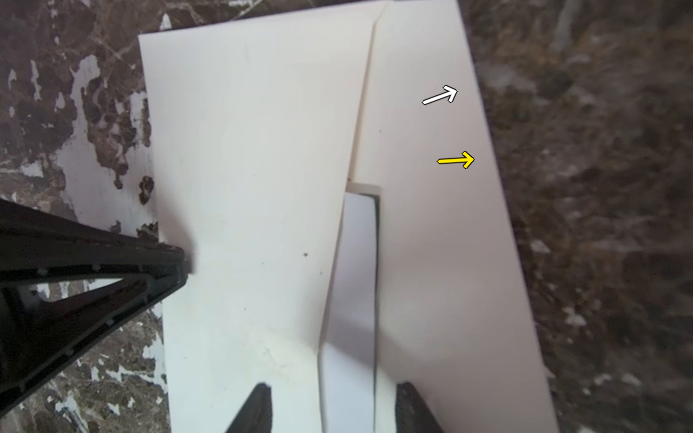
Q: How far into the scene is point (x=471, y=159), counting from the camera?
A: 4in
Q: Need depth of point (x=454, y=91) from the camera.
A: 4in
